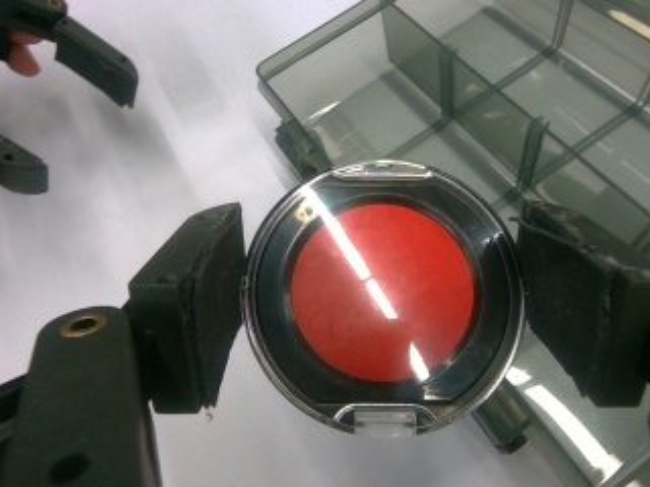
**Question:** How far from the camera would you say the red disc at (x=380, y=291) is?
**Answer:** Roughly 8.8 centimetres from the viewpoint.

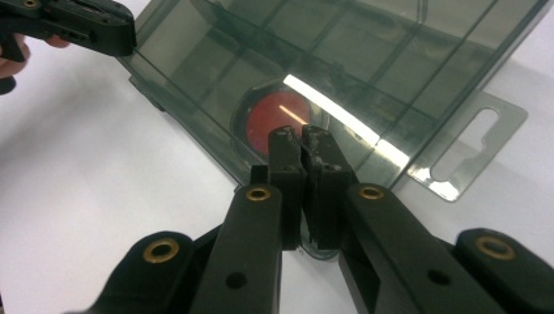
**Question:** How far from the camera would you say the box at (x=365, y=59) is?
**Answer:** Roughly 16.5 centimetres from the viewpoint.

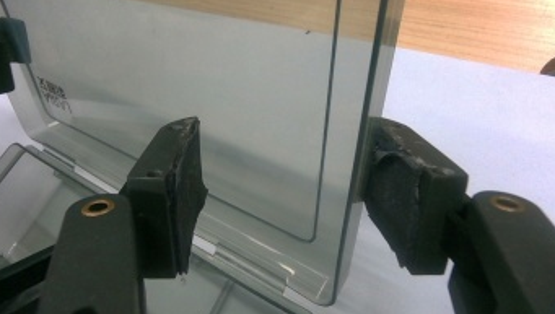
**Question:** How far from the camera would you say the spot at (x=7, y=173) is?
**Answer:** Roughly 19.2 centimetres from the viewpoint.

